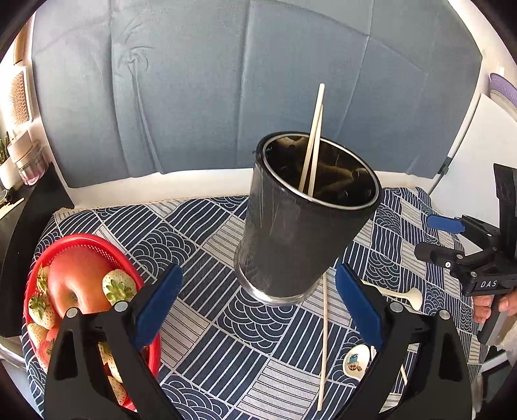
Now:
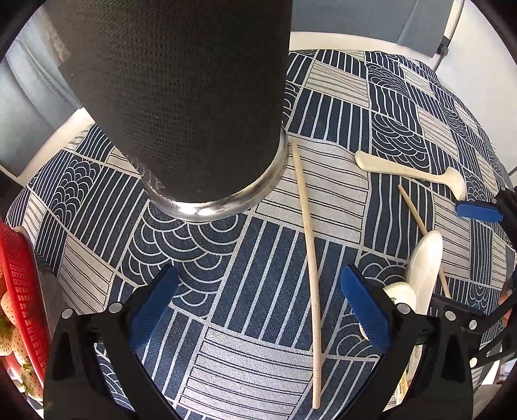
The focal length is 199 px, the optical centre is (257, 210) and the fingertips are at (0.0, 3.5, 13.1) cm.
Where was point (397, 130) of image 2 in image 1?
[383, 262]
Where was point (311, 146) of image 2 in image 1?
[332, 273]
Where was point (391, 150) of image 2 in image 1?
[376, 276]
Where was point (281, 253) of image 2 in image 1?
[311, 326]
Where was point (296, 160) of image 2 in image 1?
[324, 281]
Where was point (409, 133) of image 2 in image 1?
[391, 264]
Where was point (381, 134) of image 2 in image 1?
[372, 266]
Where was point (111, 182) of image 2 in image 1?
[208, 264]
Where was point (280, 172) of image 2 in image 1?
[316, 286]
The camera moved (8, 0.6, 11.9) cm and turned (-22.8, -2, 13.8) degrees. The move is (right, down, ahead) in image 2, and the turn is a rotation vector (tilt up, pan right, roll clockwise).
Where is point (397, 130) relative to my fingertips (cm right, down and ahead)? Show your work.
Match in image 1: (383, 262)
Lens distortion: too large to triangulate
Estimated depth ≈ 15.9 cm
Right of the camera ≈ 14.7 cm
Down from the camera ≈ -8.5 cm
From the fingertips = (right, down, depth) − fingertips = (14.7, -8.5, 15.9) − (0.0, 3.5, 13.1) = (14.7, -12.0, 2.8) cm
Between the fingers? no
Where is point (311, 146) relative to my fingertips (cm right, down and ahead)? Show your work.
Match in image 1: (332, 273)
Lens distortion: too large to triangulate
Estimated depth ≈ 14.7 cm
Right of the camera ≈ 4.2 cm
Down from the camera ≈ -5.0 cm
From the fingertips = (right, down, depth) − fingertips = (4.2, -5.0, 14.7) − (0.0, 3.5, 13.1) = (4.2, -8.5, 1.6) cm
Between the fingers? no
